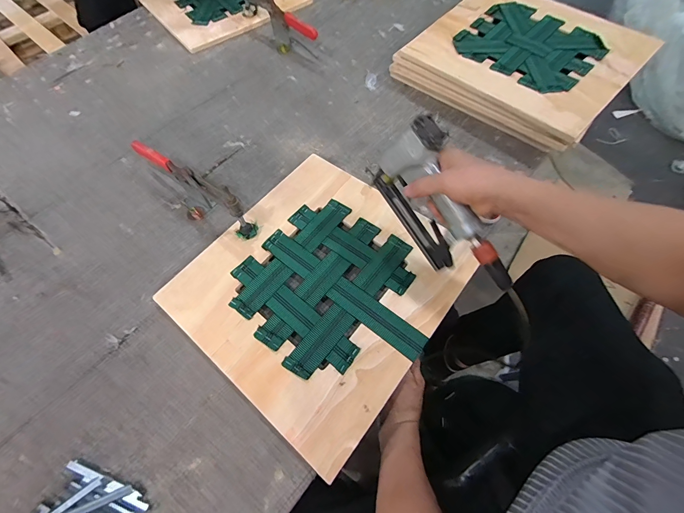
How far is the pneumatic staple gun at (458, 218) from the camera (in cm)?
48.9
